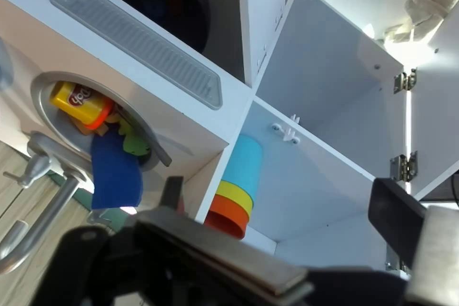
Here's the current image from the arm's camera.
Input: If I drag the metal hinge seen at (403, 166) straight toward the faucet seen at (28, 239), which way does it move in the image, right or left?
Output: left
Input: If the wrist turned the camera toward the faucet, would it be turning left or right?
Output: left
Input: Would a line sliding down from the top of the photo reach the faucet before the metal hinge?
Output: no
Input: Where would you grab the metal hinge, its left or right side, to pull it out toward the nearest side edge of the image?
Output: right
